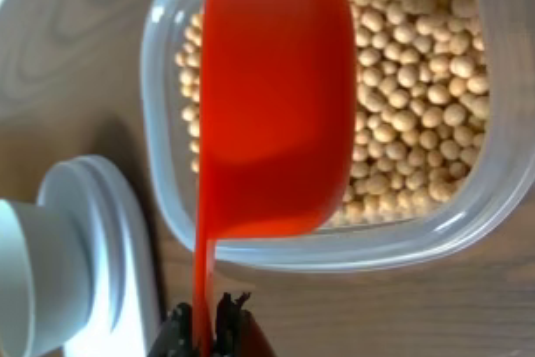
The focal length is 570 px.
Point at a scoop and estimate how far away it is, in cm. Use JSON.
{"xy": [278, 32], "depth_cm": 10.0}
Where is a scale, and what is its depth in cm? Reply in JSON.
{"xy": [84, 188], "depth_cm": 40.1}
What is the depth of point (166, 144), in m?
0.248
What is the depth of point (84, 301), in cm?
38.9
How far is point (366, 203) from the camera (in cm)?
19.4
